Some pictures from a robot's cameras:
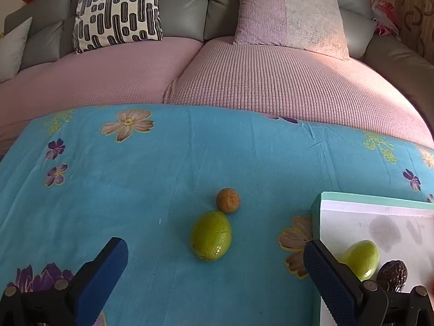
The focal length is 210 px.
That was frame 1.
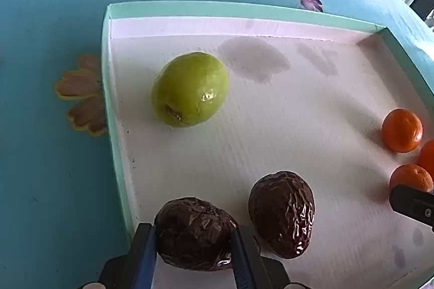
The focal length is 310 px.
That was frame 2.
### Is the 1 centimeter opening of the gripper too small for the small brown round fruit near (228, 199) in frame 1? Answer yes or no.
Yes

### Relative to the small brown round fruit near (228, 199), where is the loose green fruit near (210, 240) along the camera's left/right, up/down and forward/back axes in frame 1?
1.7 centimeters to the left, 3.2 centimeters down, 3.6 centimeters back

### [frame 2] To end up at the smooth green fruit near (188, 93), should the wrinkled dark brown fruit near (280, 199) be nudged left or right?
Left

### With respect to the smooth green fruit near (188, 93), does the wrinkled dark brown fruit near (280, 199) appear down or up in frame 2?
Down

